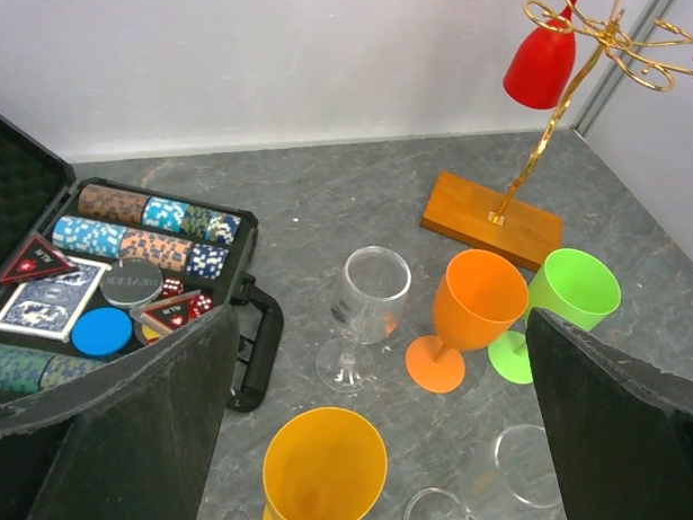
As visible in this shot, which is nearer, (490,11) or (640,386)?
(640,386)

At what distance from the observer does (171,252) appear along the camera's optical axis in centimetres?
53.8

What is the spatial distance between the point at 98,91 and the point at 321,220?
0.33 m

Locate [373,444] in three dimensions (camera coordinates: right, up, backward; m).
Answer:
(0.020, -0.133, -0.350)

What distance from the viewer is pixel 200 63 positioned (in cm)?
66.1

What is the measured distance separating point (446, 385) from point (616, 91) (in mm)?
727

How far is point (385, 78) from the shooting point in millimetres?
766

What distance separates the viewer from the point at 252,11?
629 mm

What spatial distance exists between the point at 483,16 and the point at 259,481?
708 millimetres

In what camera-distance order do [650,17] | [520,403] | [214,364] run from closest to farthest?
[214,364], [520,403], [650,17]

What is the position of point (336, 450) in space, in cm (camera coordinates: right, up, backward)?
(-0.7, -14.7, -37.6)

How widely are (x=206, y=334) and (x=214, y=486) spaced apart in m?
0.40

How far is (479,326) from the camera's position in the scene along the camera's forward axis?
43.3cm

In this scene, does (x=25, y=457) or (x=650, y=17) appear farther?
(x=650, y=17)

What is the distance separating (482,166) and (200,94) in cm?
46.7

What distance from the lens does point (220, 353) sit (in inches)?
5.30

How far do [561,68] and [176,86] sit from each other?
508mm

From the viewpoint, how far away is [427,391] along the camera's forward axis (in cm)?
55.4

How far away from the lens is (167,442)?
103 millimetres

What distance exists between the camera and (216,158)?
0.73 m

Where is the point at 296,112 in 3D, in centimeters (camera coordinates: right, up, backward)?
(-7.5, 22.9, -76.6)

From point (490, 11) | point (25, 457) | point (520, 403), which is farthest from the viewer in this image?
point (490, 11)

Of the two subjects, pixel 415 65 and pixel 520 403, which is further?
pixel 415 65
